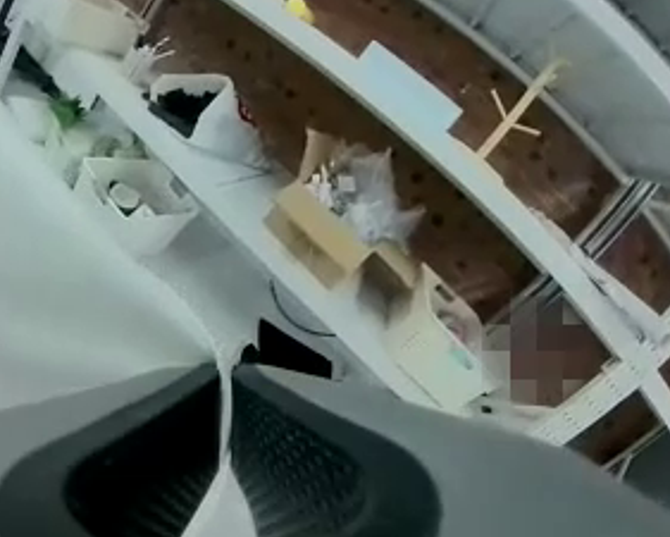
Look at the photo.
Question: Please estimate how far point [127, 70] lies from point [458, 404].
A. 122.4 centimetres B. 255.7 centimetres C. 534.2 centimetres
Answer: A

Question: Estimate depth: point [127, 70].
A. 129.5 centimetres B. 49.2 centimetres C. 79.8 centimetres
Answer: C

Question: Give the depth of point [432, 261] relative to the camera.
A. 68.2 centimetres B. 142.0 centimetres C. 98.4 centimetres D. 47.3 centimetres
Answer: B

